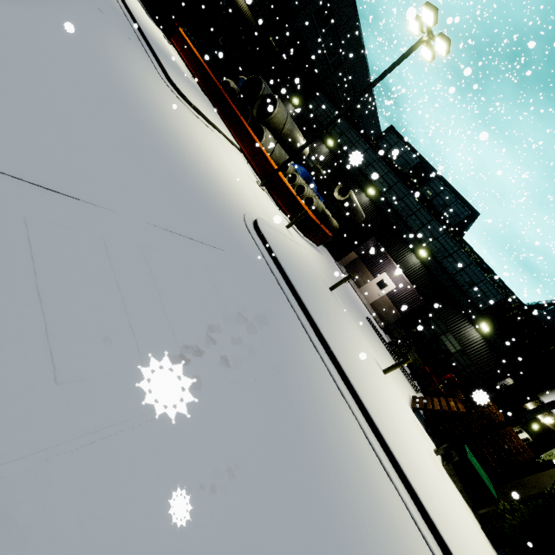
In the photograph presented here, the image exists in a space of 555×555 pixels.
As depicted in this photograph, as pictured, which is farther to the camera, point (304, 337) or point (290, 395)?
point (304, 337)

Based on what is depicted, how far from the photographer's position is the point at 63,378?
235 cm

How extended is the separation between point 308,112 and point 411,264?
649 inches

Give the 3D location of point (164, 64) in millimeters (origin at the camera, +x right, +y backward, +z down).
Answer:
(-5282, -12953, -9937)

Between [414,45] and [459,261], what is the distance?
12698mm

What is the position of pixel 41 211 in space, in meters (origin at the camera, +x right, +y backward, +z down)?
(-2.68, -3.15, -0.75)

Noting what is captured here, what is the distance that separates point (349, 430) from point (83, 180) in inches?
270

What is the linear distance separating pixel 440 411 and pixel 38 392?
13.3 m

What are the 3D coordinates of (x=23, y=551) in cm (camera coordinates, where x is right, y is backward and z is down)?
(-150, -165, 162)

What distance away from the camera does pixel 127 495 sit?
2.20 m

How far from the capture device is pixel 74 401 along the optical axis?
2311mm

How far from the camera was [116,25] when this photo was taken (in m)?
11.4

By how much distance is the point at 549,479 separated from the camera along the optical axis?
29.0ft

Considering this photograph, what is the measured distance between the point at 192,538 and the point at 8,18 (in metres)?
8.54

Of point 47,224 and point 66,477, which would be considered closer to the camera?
point 66,477

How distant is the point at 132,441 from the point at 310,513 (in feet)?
8.88

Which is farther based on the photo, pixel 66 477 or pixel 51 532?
pixel 66 477

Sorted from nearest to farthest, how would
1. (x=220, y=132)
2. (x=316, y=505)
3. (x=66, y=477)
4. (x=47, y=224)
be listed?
(x=66, y=477) → (x=47, y=224) → (x=316, y=505) → (x=220, y=132)

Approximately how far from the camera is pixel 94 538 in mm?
1914

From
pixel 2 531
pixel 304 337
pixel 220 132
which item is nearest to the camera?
pixel 2 531

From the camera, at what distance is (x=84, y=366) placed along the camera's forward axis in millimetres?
2527

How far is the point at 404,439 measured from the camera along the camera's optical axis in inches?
319

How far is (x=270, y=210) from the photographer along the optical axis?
13359mm
